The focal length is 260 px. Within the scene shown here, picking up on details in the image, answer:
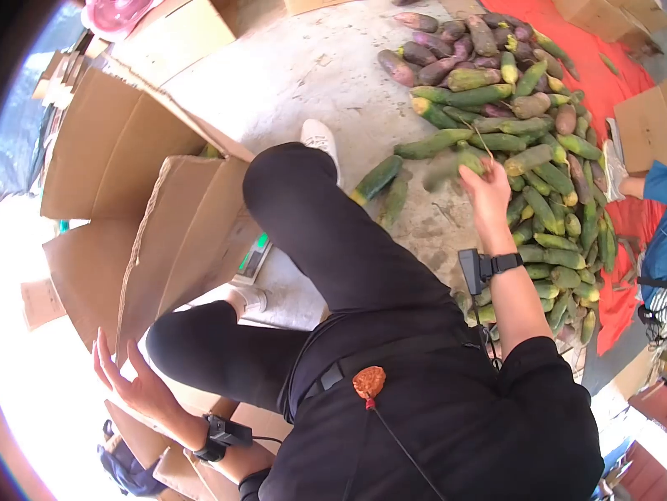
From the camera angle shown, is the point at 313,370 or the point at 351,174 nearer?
the point at 313,370

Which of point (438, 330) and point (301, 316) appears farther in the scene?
point (301, 316)

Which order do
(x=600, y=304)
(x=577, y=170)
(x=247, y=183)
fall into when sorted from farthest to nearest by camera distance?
(x=600, y=304)
(x=577, y=170)
(x=247, y=183)

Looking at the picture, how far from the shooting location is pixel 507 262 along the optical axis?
1.015 ft

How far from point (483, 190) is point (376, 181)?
13.77 inches

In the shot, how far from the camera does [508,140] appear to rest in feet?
1.738

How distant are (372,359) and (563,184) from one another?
2.248ft

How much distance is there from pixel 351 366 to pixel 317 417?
0.083m

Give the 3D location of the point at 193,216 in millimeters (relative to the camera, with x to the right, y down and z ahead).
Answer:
(-199, -47, 323)

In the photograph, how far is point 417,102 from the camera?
0.629 metres

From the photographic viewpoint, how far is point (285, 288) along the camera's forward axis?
793 mm

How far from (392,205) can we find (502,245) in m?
0.369

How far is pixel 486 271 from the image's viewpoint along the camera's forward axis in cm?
32.2

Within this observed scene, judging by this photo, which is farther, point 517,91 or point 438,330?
point 517,91

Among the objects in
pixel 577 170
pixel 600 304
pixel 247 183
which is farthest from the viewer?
pixel 600 304

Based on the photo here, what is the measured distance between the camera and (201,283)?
0.491m

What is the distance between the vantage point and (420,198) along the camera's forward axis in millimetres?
691

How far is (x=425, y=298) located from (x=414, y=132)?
52.9 centimetres

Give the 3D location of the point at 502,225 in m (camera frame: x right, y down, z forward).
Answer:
(0.252, -0.038, 0.324)

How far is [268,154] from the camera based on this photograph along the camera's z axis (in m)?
0.326

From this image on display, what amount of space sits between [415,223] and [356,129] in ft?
1.082

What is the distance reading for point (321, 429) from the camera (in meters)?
0.208

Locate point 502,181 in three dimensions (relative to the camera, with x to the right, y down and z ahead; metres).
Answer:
(0.273, -0.115, 0.345)
